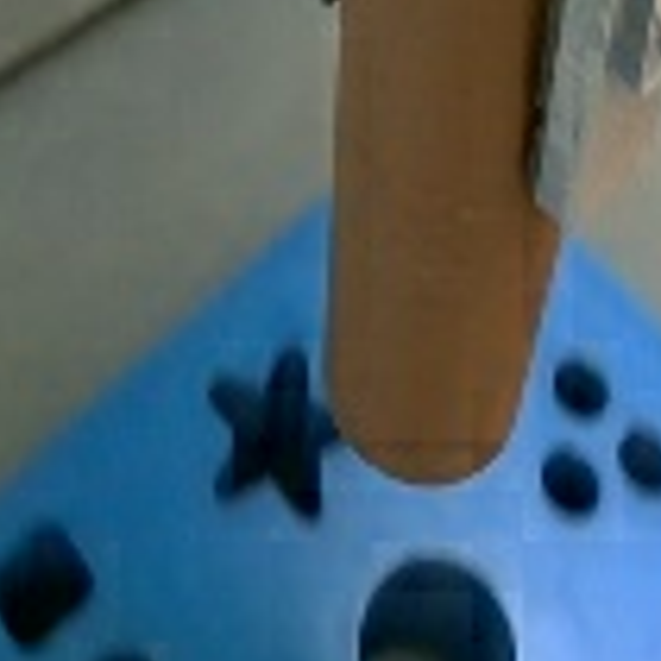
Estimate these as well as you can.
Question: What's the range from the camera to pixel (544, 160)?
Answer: It's roughly 13.5 cm from the lens.

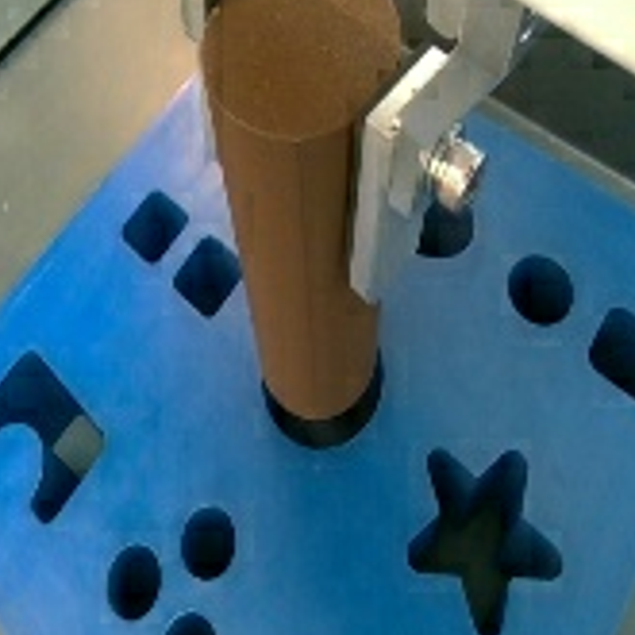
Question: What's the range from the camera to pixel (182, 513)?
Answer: It's roughly 20.1 cm from the lens.

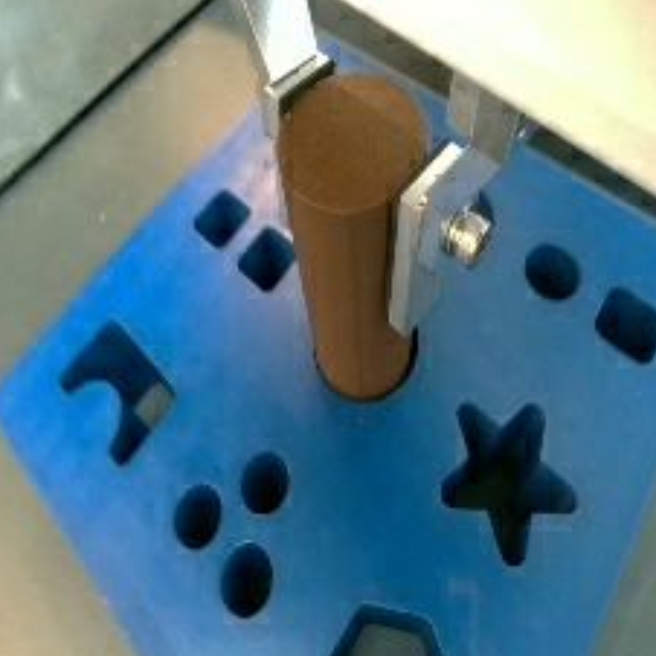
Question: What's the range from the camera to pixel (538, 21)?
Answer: It's roughly 7.0 cm from the lens.

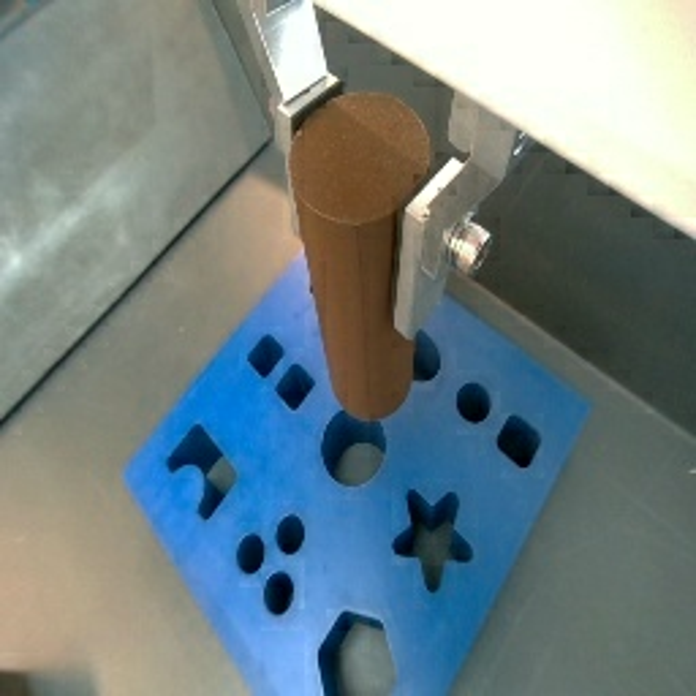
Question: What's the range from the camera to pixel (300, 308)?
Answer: It's roughly 33.6 cm from the lens.

